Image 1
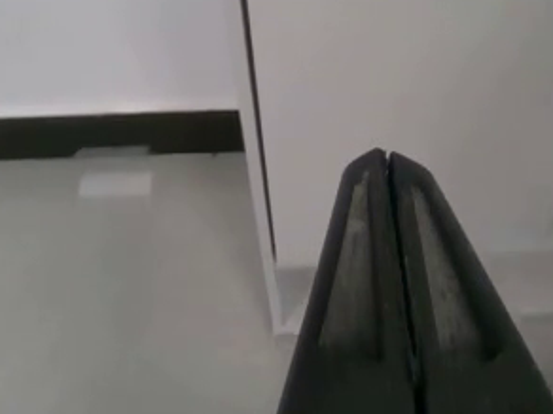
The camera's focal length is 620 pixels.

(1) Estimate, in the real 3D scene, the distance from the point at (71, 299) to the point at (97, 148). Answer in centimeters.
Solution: 18.8 centimeters
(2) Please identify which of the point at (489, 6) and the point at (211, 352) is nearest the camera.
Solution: The point at (489, 6)
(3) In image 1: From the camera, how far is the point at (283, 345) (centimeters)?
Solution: 58.2 centimeters
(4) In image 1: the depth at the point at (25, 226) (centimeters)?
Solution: 67.8 centimeters
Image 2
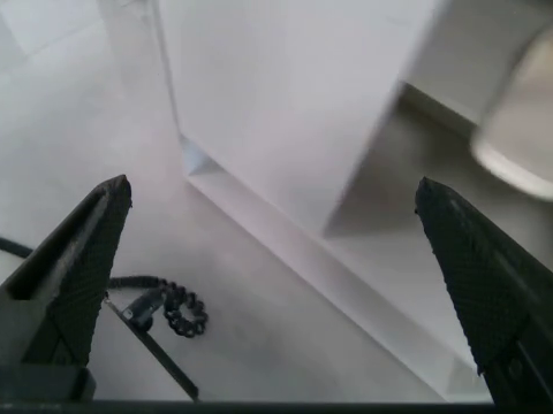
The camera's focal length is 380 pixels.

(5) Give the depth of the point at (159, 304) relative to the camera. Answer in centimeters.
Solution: 48.2 centimeters
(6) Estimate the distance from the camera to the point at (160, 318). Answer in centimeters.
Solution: 48.5 centimeters
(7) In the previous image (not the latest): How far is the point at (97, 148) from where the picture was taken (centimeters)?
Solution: 72.5 centimeters
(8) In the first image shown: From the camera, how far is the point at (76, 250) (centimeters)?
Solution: 65.7 centimeters
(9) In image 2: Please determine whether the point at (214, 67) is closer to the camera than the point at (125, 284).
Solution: Yes
